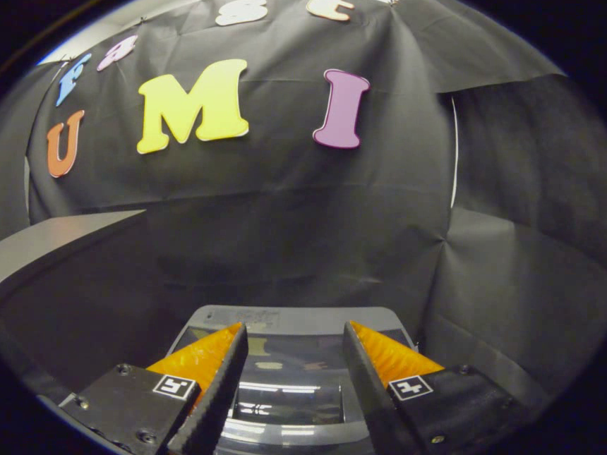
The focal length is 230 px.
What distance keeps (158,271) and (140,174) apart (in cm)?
30.9

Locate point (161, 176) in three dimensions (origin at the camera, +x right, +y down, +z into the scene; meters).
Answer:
(-0.347, -0.150, 0.465)

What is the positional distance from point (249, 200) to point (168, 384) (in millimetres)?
476

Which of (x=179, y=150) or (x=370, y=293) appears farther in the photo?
(x=370, y=293)

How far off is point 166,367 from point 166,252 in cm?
54.2

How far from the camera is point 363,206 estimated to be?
20.67 inches

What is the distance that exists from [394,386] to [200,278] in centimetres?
58.8

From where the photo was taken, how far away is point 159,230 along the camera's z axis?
506mm

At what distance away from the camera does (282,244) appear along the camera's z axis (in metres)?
0.542

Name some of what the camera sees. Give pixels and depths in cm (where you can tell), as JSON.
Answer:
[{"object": "black cloth wall", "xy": [279, 214], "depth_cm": 52.0}, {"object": "pale grey ledge", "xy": [46, 245]}, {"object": "washing machine", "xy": [293, 319]}]

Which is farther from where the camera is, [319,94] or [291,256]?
[291,256]

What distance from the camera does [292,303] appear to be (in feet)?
1.944

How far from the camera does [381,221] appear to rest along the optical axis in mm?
532

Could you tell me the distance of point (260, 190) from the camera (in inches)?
19.68

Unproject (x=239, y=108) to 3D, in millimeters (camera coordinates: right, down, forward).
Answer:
(-141, -309, 429)

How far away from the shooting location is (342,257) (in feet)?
1.842

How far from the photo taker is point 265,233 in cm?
53.1
